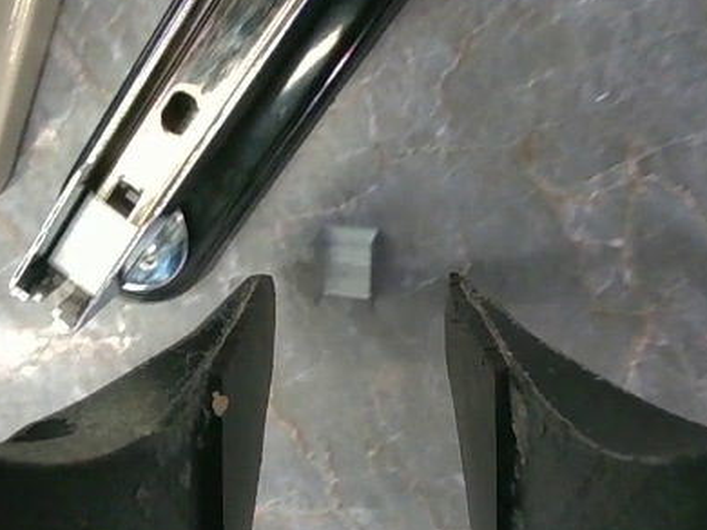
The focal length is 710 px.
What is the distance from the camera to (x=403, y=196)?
0.146m

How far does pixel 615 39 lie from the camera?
12.2 cm

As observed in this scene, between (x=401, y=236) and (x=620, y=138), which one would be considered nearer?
(x=620, y=138)

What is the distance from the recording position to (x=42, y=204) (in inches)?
6.62

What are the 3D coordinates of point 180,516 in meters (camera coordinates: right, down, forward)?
(-0.018, 0.027, 0.078)

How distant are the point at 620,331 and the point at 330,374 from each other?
0.218ft

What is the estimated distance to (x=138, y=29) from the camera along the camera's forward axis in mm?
142

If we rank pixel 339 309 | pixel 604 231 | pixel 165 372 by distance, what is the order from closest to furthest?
1. pixel 165 372
2. pixel 604 231
3. pixel 339 309

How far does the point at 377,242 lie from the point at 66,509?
10.8 centimetres

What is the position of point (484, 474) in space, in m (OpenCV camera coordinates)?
(0.020, 0.031, 0.108)

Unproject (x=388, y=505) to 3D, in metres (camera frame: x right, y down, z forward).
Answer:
(0.009, 0.061, 0.187)

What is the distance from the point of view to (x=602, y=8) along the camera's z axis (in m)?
0.120

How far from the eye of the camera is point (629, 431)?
7.3 centimetres

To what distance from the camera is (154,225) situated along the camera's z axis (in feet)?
0.433

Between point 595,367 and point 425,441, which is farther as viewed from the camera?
point 425,441

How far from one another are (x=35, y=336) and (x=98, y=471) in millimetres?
148

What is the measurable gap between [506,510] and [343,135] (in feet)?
0.259

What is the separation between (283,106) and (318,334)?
0.057 m

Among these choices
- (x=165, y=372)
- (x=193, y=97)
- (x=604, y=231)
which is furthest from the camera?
(x=604, y=231)

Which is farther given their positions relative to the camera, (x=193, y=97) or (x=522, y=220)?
(x=522, y=220)

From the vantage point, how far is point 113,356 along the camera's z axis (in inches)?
7.29

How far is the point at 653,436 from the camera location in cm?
7.1

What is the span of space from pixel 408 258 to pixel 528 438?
0.076 m
